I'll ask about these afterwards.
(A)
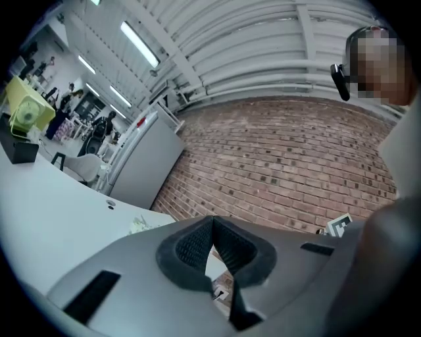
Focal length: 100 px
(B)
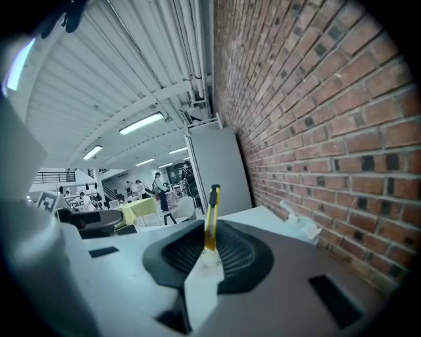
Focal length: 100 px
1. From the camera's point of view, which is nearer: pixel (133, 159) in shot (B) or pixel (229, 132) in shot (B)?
pixel (229, 132) in shot (B)
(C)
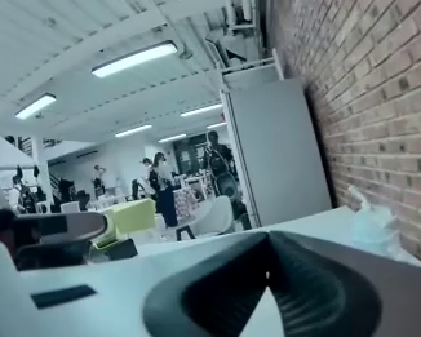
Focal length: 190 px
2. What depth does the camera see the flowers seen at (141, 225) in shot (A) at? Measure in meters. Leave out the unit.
0.296
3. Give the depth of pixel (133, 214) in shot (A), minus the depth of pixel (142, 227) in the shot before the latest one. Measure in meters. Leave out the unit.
-0.215
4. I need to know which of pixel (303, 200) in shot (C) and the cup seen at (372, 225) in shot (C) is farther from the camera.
pixel (303, 200) in shot (C)
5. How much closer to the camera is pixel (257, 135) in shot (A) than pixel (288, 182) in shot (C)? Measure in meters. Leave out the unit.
0.264
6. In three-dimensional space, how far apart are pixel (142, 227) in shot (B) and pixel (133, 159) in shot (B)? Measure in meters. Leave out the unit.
4.385
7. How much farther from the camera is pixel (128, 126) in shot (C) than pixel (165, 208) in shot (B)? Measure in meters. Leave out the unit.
1.337
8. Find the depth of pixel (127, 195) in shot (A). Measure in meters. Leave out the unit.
0.801
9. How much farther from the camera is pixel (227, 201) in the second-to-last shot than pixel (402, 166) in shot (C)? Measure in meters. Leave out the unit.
0.627
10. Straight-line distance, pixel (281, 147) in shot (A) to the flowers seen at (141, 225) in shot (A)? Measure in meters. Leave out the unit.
1.018
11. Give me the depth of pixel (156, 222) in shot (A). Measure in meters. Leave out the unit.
0.523
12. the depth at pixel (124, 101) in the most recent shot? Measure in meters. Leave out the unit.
4.219
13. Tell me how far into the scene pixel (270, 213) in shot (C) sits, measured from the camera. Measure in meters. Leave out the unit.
1.207
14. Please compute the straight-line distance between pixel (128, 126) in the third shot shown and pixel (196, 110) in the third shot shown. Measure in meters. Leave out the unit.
1.730
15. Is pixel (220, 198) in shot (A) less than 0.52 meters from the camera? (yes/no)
no
